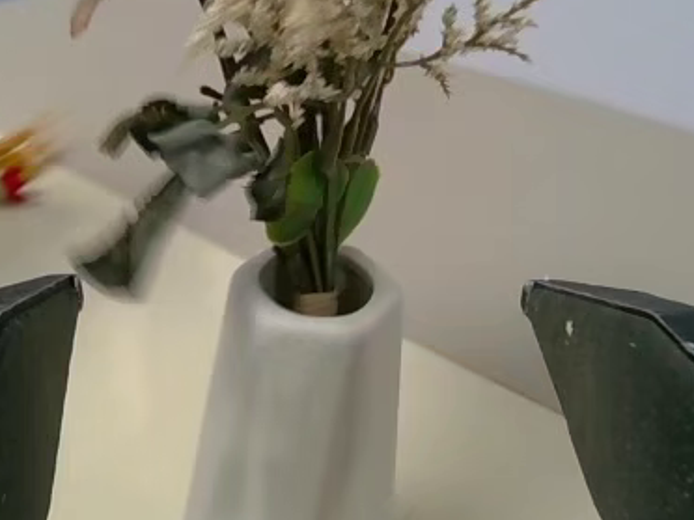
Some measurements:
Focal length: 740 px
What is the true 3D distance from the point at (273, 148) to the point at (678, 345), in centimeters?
around 10.5 centimeters
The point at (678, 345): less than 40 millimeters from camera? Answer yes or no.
no
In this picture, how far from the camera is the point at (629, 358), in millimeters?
around 84 millimeters
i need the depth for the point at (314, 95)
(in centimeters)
around 15.1 centimeters
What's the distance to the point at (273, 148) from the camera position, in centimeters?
around 16.3 centimeters
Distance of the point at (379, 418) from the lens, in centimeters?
around 20.4 centimeters
